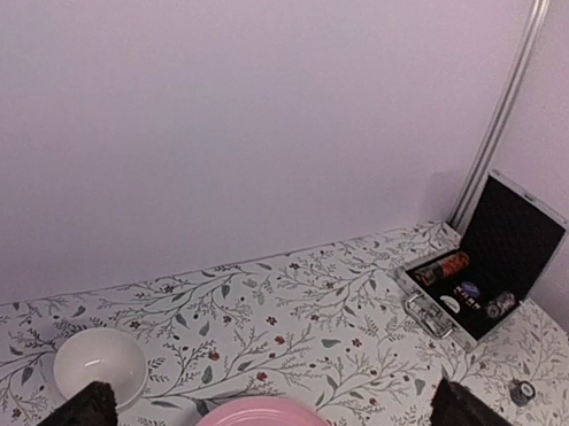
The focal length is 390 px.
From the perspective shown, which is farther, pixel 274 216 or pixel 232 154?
pixel 274 216

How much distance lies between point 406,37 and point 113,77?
0.459 m

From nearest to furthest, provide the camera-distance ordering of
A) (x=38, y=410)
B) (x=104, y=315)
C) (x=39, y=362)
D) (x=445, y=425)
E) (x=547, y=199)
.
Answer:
1. (x=445, y=425)
2. (x=38, y=410)
3. (x=39, y=362)
4. (x=104, y=315)
5. (x=547, y=199)

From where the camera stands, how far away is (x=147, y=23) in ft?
1.278

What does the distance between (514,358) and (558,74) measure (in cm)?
62.4

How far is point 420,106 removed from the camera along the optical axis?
0.701 m

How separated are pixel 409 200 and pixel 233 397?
592mm

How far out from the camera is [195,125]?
0.501 meters

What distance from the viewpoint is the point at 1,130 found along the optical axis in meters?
0.365

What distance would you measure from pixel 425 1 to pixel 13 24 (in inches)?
23.48

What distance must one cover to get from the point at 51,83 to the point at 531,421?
84.8 cm

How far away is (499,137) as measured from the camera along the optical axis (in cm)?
87.6

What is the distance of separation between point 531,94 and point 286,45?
65.0 centimetres

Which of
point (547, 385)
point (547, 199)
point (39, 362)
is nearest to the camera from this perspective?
point (39, 362)

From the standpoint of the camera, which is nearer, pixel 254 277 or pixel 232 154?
pixel 232 154

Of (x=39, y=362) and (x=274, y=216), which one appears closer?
(x=39, y=362)

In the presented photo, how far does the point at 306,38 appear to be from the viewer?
1.646 feet

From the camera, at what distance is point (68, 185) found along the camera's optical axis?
17.78 inches

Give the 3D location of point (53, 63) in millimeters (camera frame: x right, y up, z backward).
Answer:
(-254, 165, -359)

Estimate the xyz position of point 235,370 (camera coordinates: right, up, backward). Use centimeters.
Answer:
(-6.8, -22.0, -51.4)

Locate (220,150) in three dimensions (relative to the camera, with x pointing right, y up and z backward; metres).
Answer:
(-0.091, 0.088, -0.544)

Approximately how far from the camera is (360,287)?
2.336 ft

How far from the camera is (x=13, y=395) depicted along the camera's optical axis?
1.254 feet
